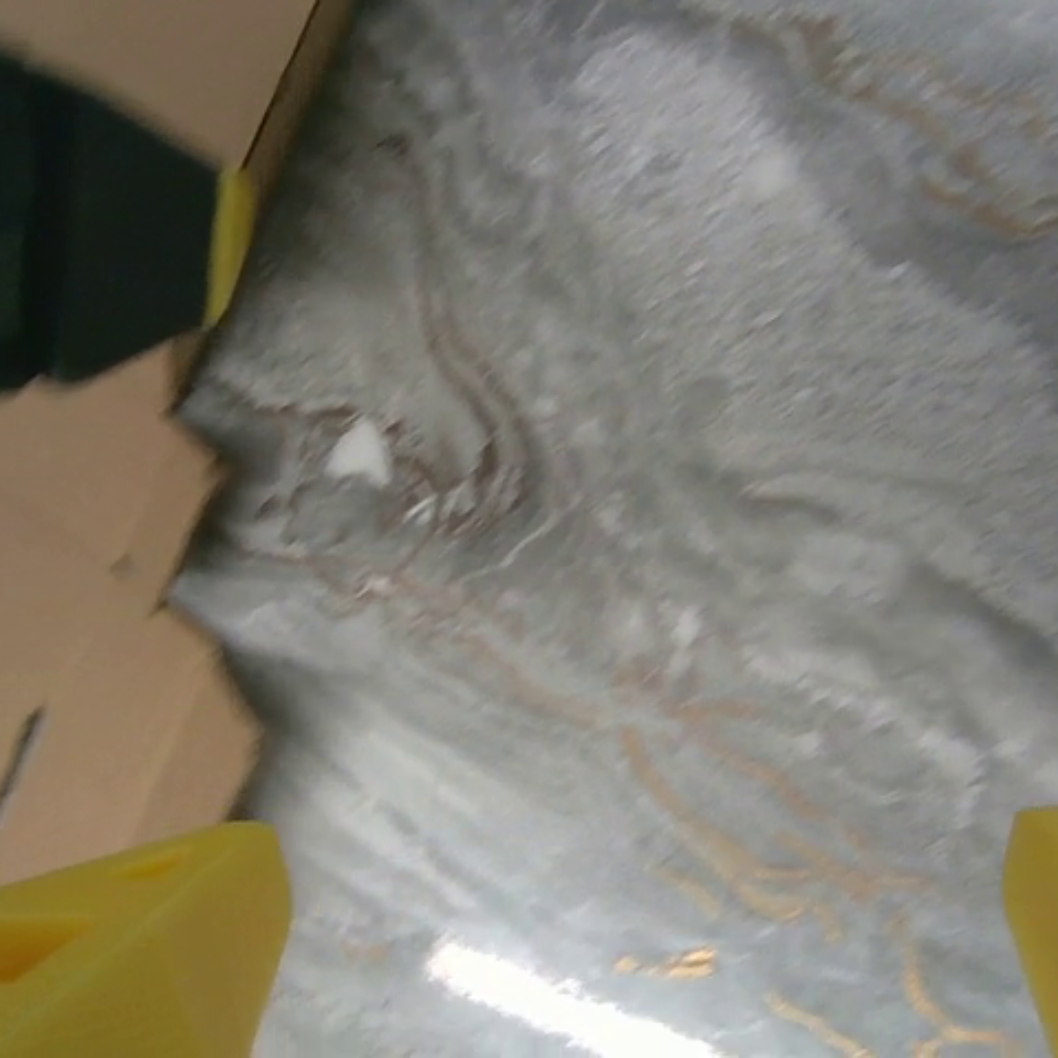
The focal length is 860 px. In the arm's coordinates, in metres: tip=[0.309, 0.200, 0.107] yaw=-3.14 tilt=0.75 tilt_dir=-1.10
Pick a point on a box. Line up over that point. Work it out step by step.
Box: pixel (91, 726)
Spot straight below the gripper: (817, 788)
Gap right in the image ≈ -0.212 m
Gap up in the image ≈ 0.014 m
Image right, in the arm's axes = (cos(yaw), sin(yaw)) = (cos(-3.14), sin(-3.14)) = (-1.000, -0.002)
Image up, in the arm's axes = (-sin(yaw), cos(yaw)) = (0.002, -1.000)
Move = gap right × image right + gap up × image up = -0.212 × (-1.000, -0.002) + 0.014 × (0.002, -1.000) = (0.212, -0.014) m
Goal = tip + move = (0.309, 0.200) + (0.212, -0.014) = (0.521, 0.186) m
Length of the move = √(0.212² + (-0.014)²) = 0.212 m
Lined up before the move (within 0.02 m)? 0.212 ≥ 0.02, so no
